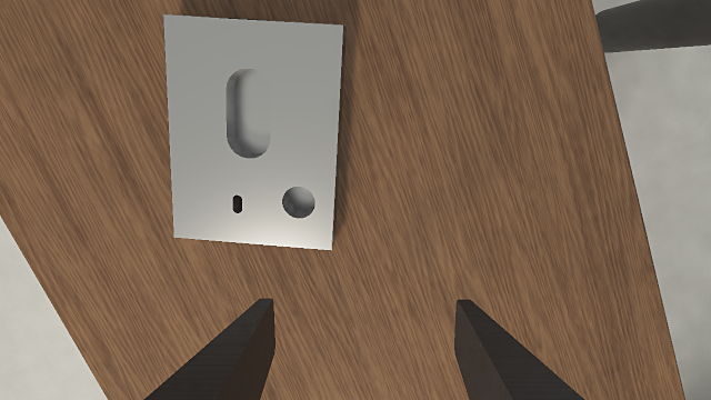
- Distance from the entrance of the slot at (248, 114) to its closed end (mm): 21
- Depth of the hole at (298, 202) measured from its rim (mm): 23
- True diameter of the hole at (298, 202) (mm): 26
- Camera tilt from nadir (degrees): 16
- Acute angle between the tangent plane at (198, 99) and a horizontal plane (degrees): 0
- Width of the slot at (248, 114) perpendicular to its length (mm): 34
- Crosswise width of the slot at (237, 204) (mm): 8
